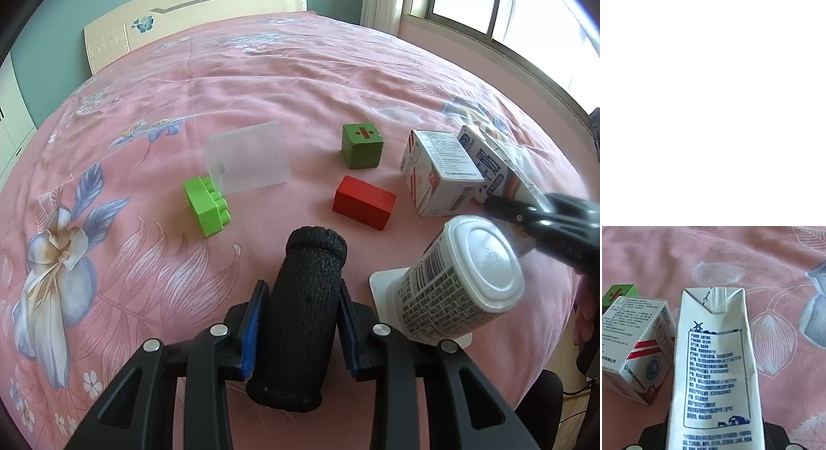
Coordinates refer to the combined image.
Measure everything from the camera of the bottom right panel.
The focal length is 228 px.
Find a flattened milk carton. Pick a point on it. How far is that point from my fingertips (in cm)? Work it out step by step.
Where the fingertips would meet: at (714, 416), depth ≈ 12.9 cm
Flattened milk carton: at (715, 406), depth ≈ 8.7 cm
Ahead = object depth - fingertip depth = 8.7 - 12.9 = -4.2 cm
Right of the fingertips ≈ 0.0 cm
Down from the fingertips ≈ -1.6 cm
Distance = √(ahead² + right² + down²) = √((-4.2)² + 0.0² + (-1.6)²) = 4.5 cm
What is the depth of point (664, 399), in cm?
14.4
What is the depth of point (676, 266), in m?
0.238
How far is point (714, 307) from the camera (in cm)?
12.2
